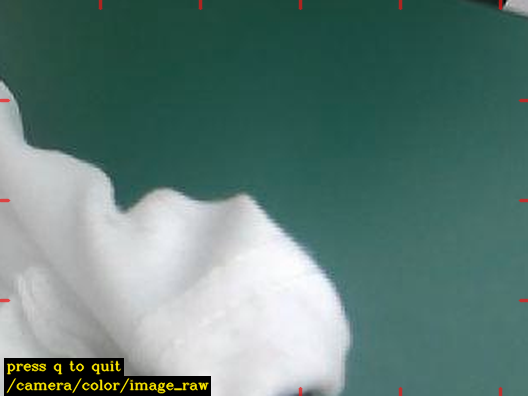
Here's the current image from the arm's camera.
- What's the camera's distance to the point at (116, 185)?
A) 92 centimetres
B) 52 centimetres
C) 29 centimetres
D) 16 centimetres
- B
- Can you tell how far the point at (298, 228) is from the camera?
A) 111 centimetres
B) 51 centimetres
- B
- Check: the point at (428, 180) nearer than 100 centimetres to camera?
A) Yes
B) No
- A
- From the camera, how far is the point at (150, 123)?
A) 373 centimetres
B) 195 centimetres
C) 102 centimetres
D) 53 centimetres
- D
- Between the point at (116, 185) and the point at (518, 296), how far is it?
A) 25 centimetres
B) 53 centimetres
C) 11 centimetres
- A
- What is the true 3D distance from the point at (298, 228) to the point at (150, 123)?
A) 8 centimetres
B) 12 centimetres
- B
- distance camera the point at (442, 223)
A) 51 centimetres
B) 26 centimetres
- A
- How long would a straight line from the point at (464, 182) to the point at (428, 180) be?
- 2 centimetres
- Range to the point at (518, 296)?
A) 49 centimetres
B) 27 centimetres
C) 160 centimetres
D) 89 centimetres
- A
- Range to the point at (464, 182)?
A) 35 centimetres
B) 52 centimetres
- B
